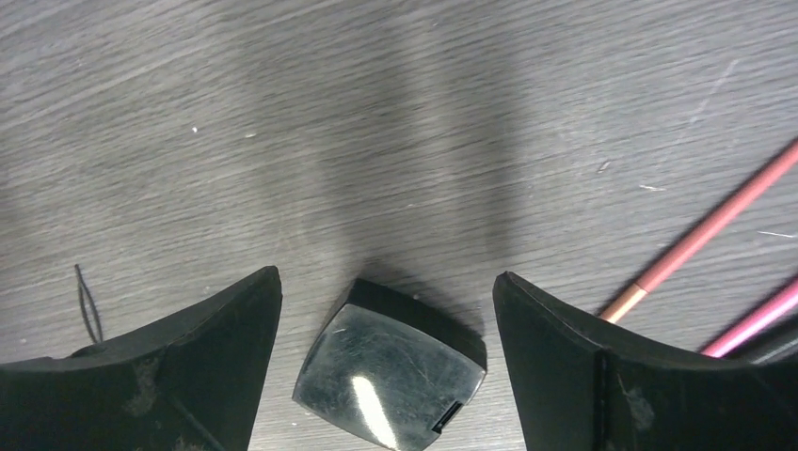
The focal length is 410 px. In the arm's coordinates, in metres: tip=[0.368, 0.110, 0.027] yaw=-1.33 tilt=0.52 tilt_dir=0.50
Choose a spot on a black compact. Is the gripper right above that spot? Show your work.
Black compact: pixel (391, 376)
Where the gripper would land: (391, 261)
Error right in the picture ≈ 0.002 m
Error up in the picture ≈ -0.042 m
Picture right, in the arm's axes = (cos(yaw), sin(yaw)) = (cos(-1.33), sin(-1.33)) = (0.238, -0.971)
Picture up, in the arm's axes = (-sin(yaw), cos(yaw)) = (0.971, 0.238)
Move = error right × picture right + error up × picture up = 0.002 × (0.238, -0.971) + (-0.042) × (0.971, 0.238) = (-0.040, -0.012) m
New position = tip + move = (0.368, 0.110) + (-0.040, -0.012) = (0.328, 0.098) m
Length of the move = √((-0.040)² + (-0.012)²) = 0.042 m
Lined up (within 0.02 m)? 0.042 ≥ 0.02, so no
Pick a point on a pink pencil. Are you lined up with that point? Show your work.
Pink pencil: pixel (753, 319)
Where the gripper would land: (391, 261)
Error right in the picture ≈ 0.136 m
Error up in the picture ≈ -0.015 m
Picture right, in the arm's axes = (cos(yaw), sin(yaw)) = (cos(-1.33), sin(-1.33)) = (0.238, -0.971)
Picture up, in the arm's axes = (-sin(yaw), cos(yaw)) = (0.971, 0.238)
Move = error right × picture right + error up × picture up = 0.136 × (0.238, -0.971) + (-0.015) × (0.971, 0.238) = (0.018, -0.136) m
New position = tip + move = (0.368, 0.110) + (0.018, -0.136) = (0.386, -0.026) m
Length of the move = √(0.018² + (-0.136)²) = 0.137 m
Lined up (within 0.02 m)? 0.137 ≥ 0.02, so no
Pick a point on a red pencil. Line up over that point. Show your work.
Red pencil: pixel (707, 230)
Where the gripper would land: (391, 261)
Error right in the picture ≈ 0.111 m
Error up in the picture ≈ 0.020 m
Picture right, in the arm's axes = (cos(yaw), sin(yaw)) = (cos(-1.33), sin(-1.33)) = (0.238, -0.971)
Picture up, in the arm's axes = (-sin(yaw), cos(yaw)) = (0.971, 0.238)
Move = error right × picture right + error up × picture up = 0.111 × (0.238, -0.971) + 0.020 × (0.971, 0.238) = (0.046, -0.103) m
New position = tip + move = (0.368, 0.110) + (0.046, -0.103) = (0.414, 0.007) m
Length of the move = √(0.046² + (-0.103)²) = 0.113 m
Lined up before the move (within 0.02 m)? 0.113 ≥ 0.02, so no
